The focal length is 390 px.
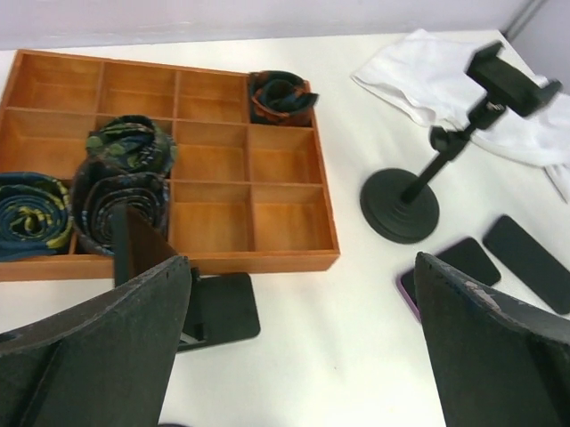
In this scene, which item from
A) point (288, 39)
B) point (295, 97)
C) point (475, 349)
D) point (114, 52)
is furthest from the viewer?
point (288, 39)

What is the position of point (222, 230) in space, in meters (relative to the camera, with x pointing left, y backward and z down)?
(0.070, -0.441, 0.020)

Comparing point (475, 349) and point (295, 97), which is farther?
point (295, 97)

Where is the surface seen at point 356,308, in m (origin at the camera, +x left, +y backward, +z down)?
(-0.082, -0.434, 0.108)

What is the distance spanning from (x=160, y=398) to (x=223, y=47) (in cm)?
56.9

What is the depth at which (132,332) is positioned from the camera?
100mm

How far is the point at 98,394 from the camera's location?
3.31 inches

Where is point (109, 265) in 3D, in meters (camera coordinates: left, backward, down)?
(0.162, -0.366, 0.048)

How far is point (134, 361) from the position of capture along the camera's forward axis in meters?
0.101

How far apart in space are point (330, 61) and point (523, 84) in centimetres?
36.8

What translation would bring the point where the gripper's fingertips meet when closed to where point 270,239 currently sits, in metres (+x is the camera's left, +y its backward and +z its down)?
(0.023, -0.299, 0.011)

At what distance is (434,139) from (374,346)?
0.758ft

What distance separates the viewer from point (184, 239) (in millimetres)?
426

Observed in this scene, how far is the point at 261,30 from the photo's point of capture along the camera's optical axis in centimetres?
62.0

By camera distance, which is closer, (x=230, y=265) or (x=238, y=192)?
(x=230, y=265)

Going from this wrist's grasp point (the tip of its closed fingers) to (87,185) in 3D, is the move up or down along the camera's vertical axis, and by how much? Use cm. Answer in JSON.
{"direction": "up", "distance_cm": 4.5}

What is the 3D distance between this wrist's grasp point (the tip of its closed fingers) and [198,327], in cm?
22.9

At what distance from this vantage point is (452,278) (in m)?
0.108

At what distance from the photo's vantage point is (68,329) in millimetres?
80

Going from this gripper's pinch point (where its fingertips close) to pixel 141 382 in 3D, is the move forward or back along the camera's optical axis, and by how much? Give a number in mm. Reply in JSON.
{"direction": "back", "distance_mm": 44}

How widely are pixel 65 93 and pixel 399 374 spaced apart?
1.682ft

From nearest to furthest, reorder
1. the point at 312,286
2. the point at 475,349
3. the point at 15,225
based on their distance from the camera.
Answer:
the point at 475,349 → the point at 15,225 → the point at 312,286

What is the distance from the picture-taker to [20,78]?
0.444 meters

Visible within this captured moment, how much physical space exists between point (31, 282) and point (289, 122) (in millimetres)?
318

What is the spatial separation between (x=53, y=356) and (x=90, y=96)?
49.6 centimetres

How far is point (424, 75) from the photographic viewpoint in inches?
25.88

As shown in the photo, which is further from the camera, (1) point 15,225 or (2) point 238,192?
(2) point 238,192
